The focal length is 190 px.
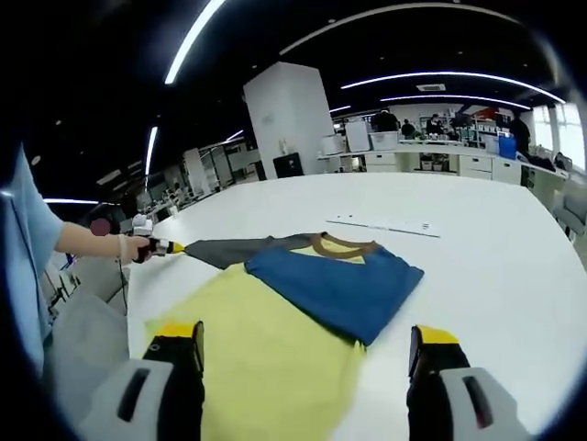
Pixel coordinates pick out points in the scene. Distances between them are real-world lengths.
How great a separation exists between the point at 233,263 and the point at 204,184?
5.64 meters

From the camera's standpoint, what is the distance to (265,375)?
0.17m

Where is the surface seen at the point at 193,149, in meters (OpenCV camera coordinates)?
(-3.252, -2.504, 4.685)

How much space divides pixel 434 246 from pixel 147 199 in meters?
6.16

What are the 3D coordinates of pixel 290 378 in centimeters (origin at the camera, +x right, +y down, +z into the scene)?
(-1.4, 14.9, 15.8)

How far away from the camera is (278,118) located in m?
2.63

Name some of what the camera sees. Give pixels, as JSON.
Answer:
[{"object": "white table", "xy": [477, 276]}]

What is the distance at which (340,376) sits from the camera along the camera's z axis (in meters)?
0.15

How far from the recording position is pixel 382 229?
0.40 meters

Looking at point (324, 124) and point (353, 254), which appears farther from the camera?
point (324, 124)

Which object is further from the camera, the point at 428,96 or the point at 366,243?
the point at 428,96

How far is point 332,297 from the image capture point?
252 millimetres

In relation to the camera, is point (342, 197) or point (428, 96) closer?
point (342, 197)

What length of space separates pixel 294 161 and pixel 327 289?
259.0 cm

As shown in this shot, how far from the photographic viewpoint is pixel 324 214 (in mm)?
551

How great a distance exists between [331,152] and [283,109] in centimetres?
101.9

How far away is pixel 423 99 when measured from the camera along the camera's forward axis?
390.7cm

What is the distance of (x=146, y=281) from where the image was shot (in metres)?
0.44
